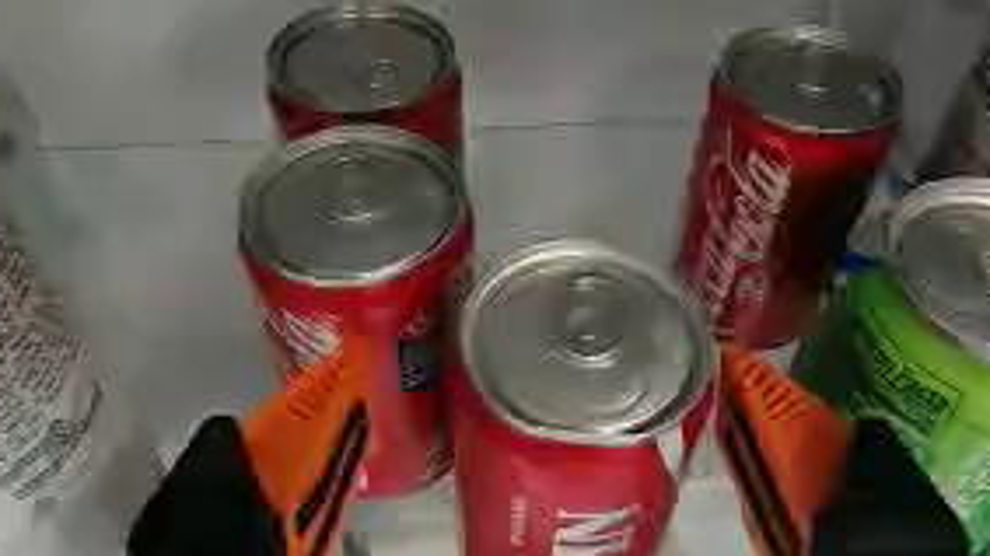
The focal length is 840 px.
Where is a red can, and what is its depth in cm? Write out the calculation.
Position in the image: (585, 351)
Opposite edges: (454, 425), (691, 451)
Size in the image = sqrt((691 - 454)^2 + (451 - 425)^2) = 238 px
True size: about 4.9 cm
Depth = focal length * true size / size in the image = 840 * 4.9 / 238 = 17.3 cm
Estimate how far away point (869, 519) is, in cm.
12.4
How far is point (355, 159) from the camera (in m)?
0.206
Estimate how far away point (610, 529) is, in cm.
18.2
